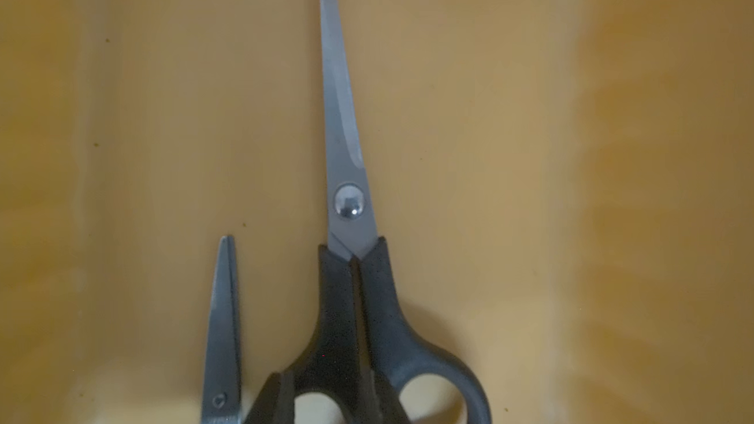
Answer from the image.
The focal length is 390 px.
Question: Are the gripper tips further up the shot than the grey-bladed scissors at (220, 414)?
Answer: yes

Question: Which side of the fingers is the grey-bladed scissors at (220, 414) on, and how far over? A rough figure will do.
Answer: 3 cm left

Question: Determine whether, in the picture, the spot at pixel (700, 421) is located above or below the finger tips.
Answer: below

